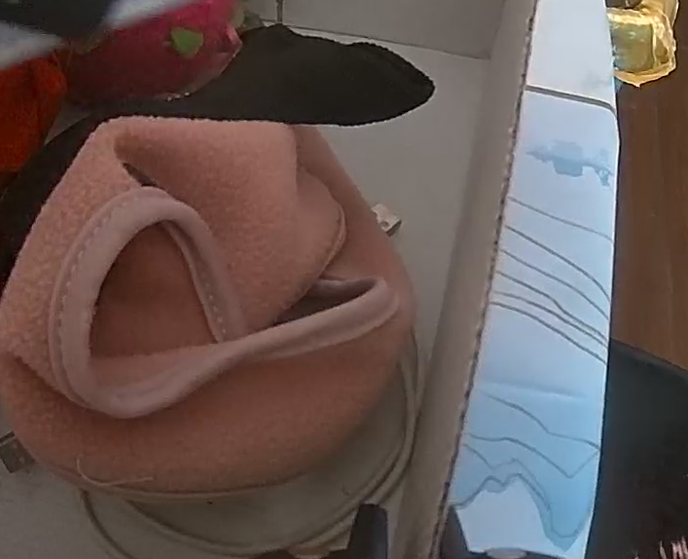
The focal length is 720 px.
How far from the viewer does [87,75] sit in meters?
0.263

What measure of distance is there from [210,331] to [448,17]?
198 mm

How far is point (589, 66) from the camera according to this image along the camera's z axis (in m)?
0.211

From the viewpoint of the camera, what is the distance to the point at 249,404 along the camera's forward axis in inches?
6.90

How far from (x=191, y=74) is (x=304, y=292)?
0.121 m

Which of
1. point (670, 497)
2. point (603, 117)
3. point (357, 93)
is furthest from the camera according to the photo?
point (670, 497)

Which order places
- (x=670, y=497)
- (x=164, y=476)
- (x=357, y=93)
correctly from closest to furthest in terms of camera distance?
(x=164, y=476) < (x=357, y=93) < (x=670, y=497)

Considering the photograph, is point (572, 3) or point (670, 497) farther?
point (670, 497)

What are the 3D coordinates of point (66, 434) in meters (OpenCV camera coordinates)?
(-0.065, 0.035, 0.158)

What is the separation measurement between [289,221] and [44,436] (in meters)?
0.088

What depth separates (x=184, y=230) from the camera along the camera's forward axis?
17.1 centimetres

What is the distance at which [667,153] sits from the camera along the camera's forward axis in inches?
49.82

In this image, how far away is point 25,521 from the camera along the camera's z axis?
0.220 metres

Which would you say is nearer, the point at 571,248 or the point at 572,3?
the point at 571,248

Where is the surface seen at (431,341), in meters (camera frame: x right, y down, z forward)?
(0.030, 0.021, 0.249)

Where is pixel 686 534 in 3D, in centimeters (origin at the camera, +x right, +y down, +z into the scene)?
(32.5, 23.8, 60.6)

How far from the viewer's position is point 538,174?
7.61 inches

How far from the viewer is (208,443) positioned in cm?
17.1

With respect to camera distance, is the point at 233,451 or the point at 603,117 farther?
the point at 603,117

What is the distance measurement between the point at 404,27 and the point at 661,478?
0.522 m

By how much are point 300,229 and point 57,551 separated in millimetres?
132

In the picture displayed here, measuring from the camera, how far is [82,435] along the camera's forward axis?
0.521 feet

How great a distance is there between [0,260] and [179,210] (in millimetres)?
109
